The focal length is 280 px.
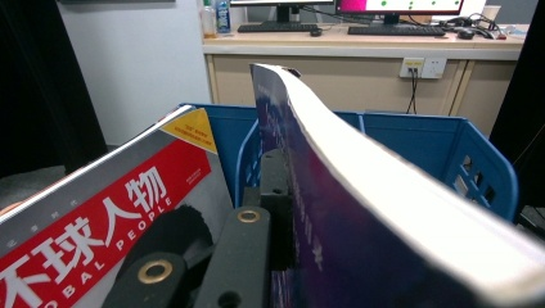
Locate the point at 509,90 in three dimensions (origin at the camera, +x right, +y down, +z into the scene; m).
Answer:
(0.808, -0.216, 0.939)

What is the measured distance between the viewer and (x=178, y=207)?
23.7cm

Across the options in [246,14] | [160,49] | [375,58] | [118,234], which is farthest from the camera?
[246,14]

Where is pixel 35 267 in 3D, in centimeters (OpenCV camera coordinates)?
(-12.6, 6.1, 14.8)

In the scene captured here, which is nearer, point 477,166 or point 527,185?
point 477,166

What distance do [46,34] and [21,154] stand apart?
2.151ft

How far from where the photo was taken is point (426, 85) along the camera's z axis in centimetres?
126.2

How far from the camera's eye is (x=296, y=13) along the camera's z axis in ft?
5.555

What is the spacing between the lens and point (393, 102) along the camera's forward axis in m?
1.322

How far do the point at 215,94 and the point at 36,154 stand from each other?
1010 mm

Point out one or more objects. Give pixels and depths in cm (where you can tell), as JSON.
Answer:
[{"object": "held magazine", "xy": [360, 212]}, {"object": "red magazine", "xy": [97, 217], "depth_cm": 17.7}]

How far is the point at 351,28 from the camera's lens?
4.644 ft

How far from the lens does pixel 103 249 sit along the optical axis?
0.589 feet

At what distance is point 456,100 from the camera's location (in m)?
1.269

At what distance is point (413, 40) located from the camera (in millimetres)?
1230

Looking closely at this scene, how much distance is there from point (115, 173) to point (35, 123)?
164.5cm

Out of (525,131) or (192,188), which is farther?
(525,131)
